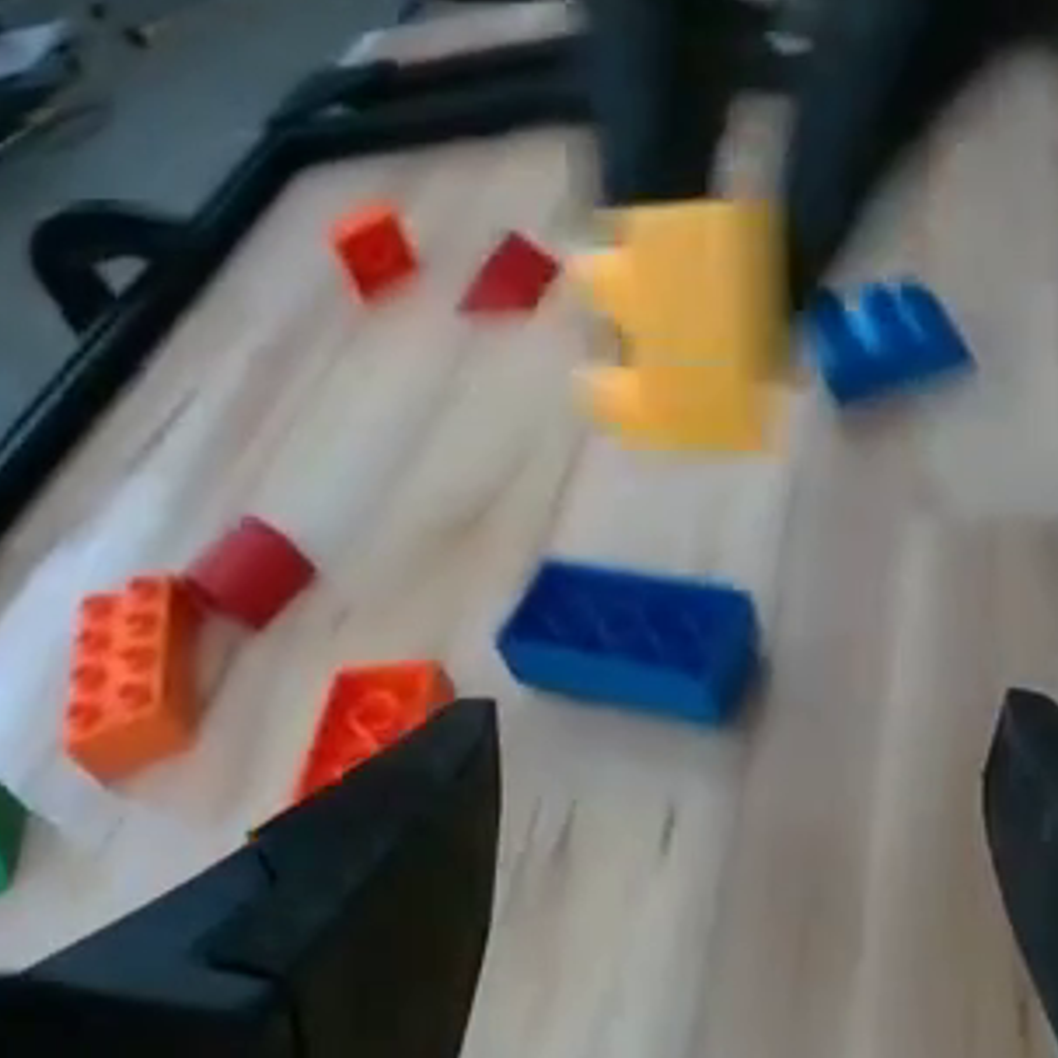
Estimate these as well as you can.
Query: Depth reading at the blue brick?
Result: 30 cm
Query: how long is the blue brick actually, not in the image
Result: 7 cm
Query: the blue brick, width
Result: 4 cm
